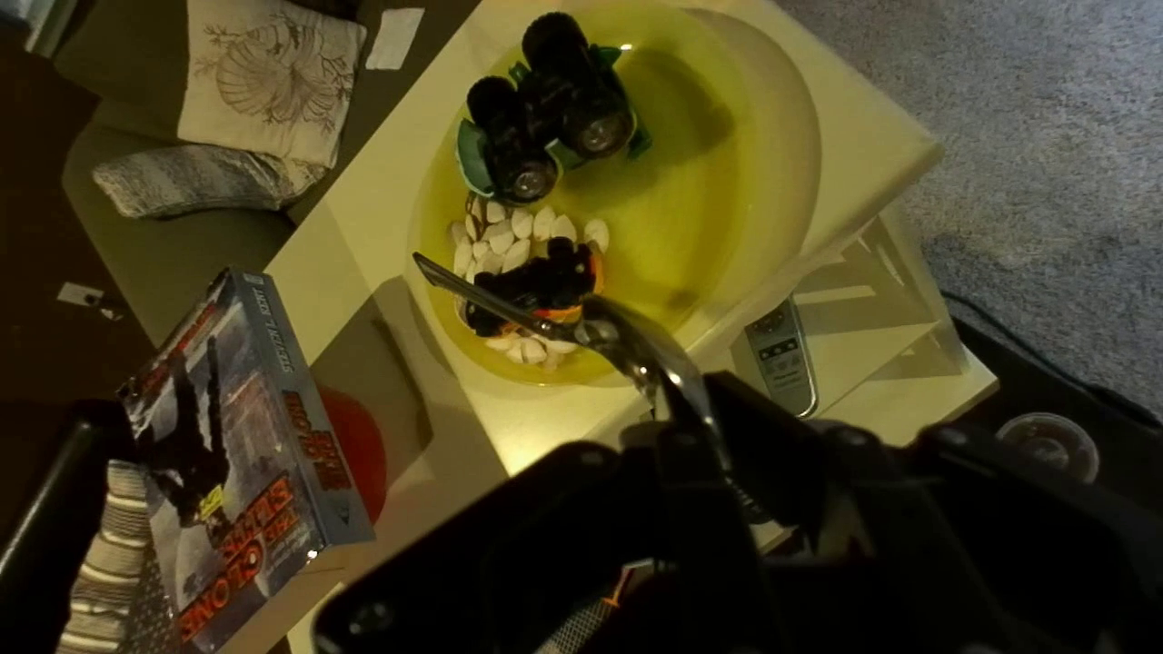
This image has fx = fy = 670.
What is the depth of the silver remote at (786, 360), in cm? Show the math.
Real span: about 4.5 cm
Edge pixels: (760, 368), (807, 354)
Span in pixels = sqrt((807 - 760)^2 + (368 - 354)^2) = 49 px
Depth = focal length * real span / span in pixels = 670 * 4.5 / 49 = 61.5 cm
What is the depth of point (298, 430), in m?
0.312
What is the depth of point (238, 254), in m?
1.728
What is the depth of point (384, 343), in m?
0.396
